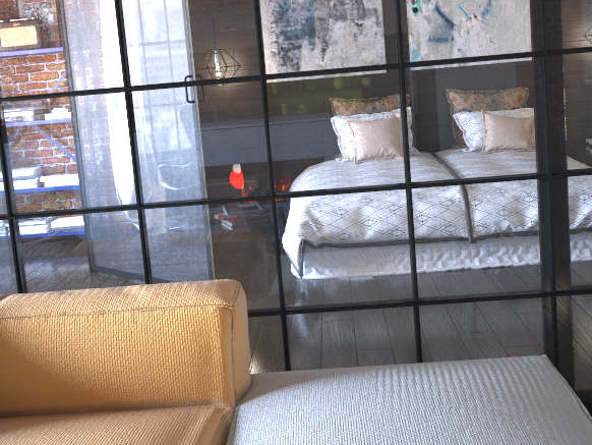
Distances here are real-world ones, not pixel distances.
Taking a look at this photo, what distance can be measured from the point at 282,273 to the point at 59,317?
2.55ft

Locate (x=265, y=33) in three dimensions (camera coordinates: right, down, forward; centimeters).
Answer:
(-9, -58, 276)

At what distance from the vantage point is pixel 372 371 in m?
2.48

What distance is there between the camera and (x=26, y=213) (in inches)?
114

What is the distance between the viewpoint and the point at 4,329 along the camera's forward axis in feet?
7.82

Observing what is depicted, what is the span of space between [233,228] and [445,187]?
679 millimetres

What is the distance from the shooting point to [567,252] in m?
2.85

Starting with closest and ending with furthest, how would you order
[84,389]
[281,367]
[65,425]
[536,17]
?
[65,425] < [84,389] < [536,17] < [281,367]

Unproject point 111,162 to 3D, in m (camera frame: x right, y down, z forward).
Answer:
(-0.59, -0.19, 2.85)

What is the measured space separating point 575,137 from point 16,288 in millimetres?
1838

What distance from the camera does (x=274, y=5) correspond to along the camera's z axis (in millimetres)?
2746

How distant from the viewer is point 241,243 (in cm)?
288

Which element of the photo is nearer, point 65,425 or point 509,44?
point 65,425

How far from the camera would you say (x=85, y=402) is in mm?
2376

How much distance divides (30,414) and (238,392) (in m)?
0.56

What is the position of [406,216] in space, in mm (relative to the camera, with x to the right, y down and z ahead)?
(347, -20, 2848)

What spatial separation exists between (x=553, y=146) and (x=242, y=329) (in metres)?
1.13

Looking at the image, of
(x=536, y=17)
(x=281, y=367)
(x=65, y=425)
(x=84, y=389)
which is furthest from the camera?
(x=281, y=367)

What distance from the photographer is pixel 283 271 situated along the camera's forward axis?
2.89 meters

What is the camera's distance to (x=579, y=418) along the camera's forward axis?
83.7 inches

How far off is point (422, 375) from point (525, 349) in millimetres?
669
